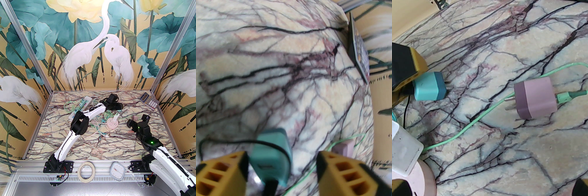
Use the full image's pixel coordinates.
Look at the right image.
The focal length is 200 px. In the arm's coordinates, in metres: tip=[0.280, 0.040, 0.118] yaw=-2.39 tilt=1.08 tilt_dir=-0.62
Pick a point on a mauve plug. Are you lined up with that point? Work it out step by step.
Mauve plug: at (534, 101)
Where the gripper would land, going straight down: (537, 185)
Offset right in the picture ≈ 0.007 m
Offset up in the picture ≈ 0.091 m
Picture right, in the arm's axes = (cos(yaw), sin(yaw)) = (cos(-2.39), sin(-2.39)) = (-0.731, -0.683)
Picture up, in the arm's axes = (-sin(yaw), cos(yaw)) = (0.683, -0.731)
Move = offset right · picture right + offset up · picture up = 0.007 · (-0.731, -0.683) + 0.091 · (0.683, -0.731) = (0.057, -0.071) m
Goal = tip + move = (0.280, 0.040) + (0.057, -0.071) = (0.337, -0.031) m
Distance to move = √(0.057² + (-0.071)²) = 0.091 m
Lined up (within 0.02 m)? 0.091 ≥ 0.02, so no
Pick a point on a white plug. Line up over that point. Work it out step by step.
White plug: at (395, 150)
Where the gripper would land, going straight down: (537, 185)
Offset right in the picture ≈ -0.143 m
Offset up in the picture ≈ 0.033 m
Picture right, in the arm's axes = (cos(yaw), sin(yaw)) = (cos(-2.39), sin(-2.39)) = (-0.731, -0.683)
Picture up, in the arm's axes = (-sin(yaw), cos(yaw)) = (0.683, -0.731)
Move = offset right · picture right + offset up · picture up = -0.143 · (-0.731, -0.683) + 0.033 · (0.683, -0.731) = (0.127, 0.074) m
Goal = tip + move = (0.280, 0.040) + (0.127, 0.074) = (0.407, 0.114) m
Distance to move = √(0.127² + 0.074²) = 0.147 m
Lined up before the move (within 0.02 m)? 0.147 ≥ 0.02, so no
